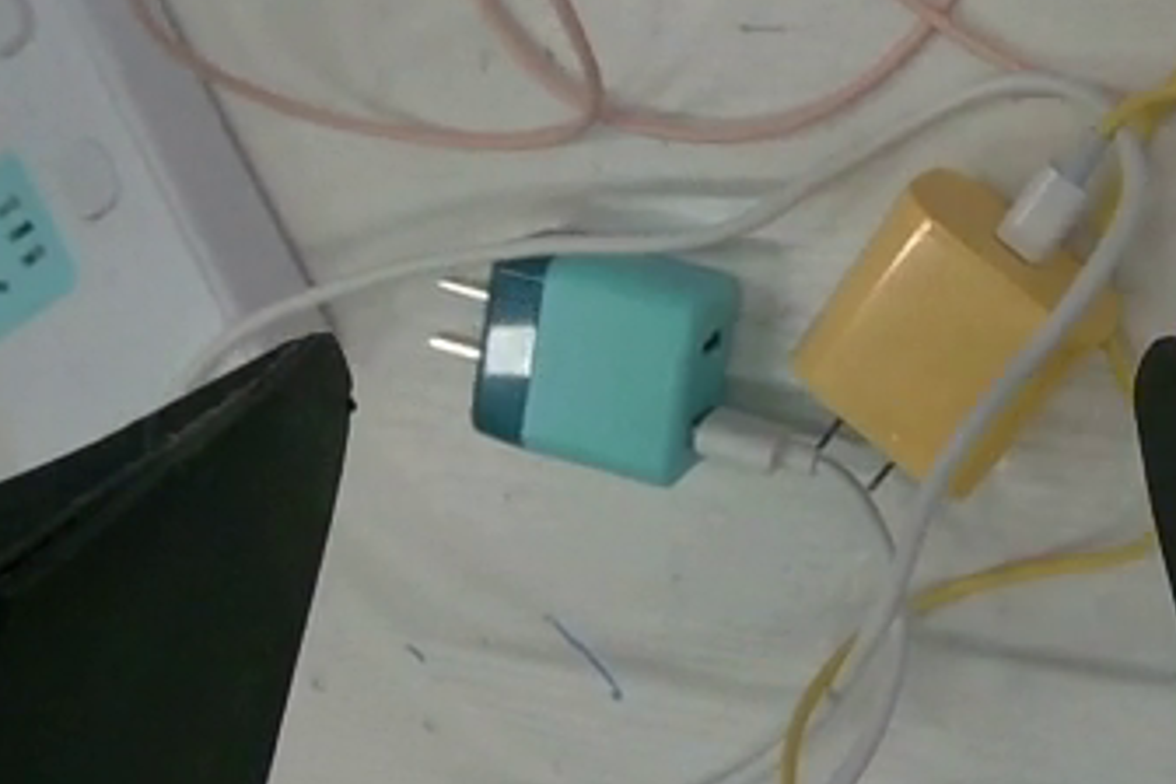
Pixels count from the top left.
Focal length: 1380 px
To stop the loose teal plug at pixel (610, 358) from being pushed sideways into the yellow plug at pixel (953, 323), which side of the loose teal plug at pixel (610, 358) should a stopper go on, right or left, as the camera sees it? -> Right
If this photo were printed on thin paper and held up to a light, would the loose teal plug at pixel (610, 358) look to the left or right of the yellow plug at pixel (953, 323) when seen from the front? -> Left
